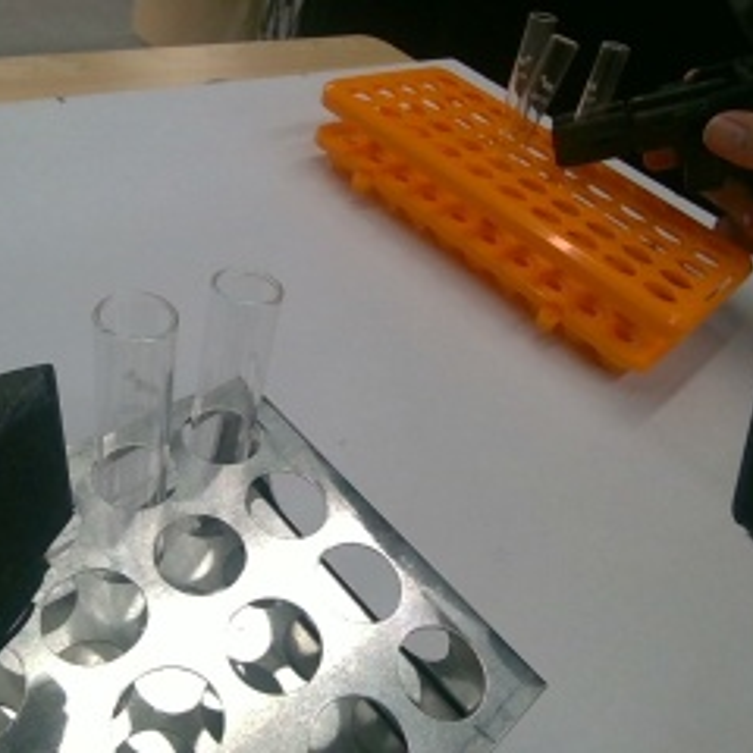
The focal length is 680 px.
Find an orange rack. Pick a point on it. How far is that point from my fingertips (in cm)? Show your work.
Where the fingertips would meet: at (389, 388), depth ≈ 11.2 cm
Orange rack: at (613, 265), depth ≈ 33.9 cm
Forward = object depth - fingertip depth = 33.9 - 11.2 = 22.7 cm
Right of the fingertips ≈ 13.2 cm
Down from the fingertips ≈ -5.8 cm
Straight-line distance = sqrt(forward^2 + right^2 + down^2) = sqrt(22.7^2 + 13.2^2 + (-5.8)^2) = 26.9 cm
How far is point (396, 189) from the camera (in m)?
0.39
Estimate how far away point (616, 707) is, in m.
0.22
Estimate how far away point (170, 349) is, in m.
0.13
